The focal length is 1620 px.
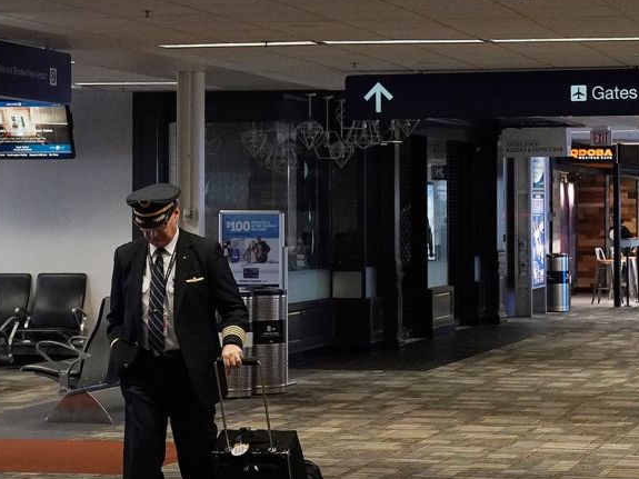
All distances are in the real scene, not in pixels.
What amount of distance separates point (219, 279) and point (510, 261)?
15569 mm

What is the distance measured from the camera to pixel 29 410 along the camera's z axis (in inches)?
491

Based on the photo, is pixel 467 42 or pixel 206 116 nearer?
pixel 467 42

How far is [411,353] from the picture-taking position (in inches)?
667

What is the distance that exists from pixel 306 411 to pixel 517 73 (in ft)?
11.7

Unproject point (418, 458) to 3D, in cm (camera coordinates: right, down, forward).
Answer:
(58, 129, 951)

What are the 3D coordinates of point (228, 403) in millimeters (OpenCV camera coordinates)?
(-728, 1315, 12977)

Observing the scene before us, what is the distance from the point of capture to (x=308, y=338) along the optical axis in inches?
651

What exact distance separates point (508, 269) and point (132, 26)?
39.9 ft

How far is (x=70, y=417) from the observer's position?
38.3 ft

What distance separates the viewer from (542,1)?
9384 millimetres

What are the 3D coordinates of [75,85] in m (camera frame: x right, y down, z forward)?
(-2.37, -1.50, 15.74)

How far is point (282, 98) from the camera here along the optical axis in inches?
634

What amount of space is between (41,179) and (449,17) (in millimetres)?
7755

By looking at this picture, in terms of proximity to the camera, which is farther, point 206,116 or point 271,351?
point 206,116

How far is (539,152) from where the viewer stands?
21047 millimetres

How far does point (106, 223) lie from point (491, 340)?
4714 millimetres

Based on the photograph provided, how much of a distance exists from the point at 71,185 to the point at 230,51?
493 cm

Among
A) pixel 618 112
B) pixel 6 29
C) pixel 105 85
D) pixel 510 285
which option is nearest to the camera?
pixel 6 29

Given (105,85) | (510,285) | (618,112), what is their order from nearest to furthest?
(618,112), (105,85), (510,285)

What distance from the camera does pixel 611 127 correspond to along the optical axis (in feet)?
78.8

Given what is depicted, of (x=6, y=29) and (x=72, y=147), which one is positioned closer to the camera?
(x=6, y=29)

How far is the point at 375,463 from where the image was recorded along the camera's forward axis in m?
9.30
